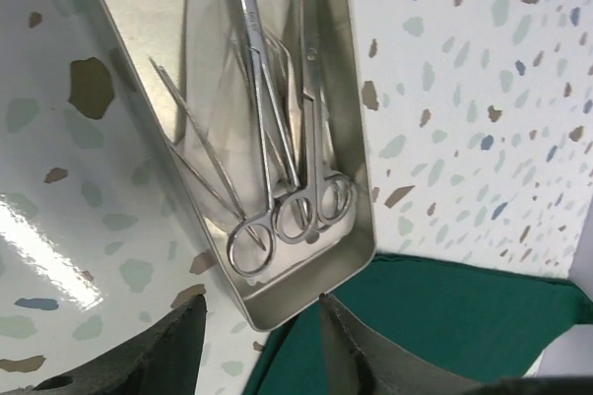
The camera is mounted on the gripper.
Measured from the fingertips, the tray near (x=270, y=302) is 77 mm away.
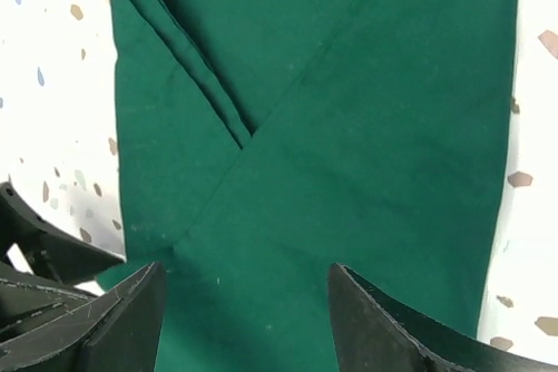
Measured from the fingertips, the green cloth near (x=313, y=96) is 136 mm away.
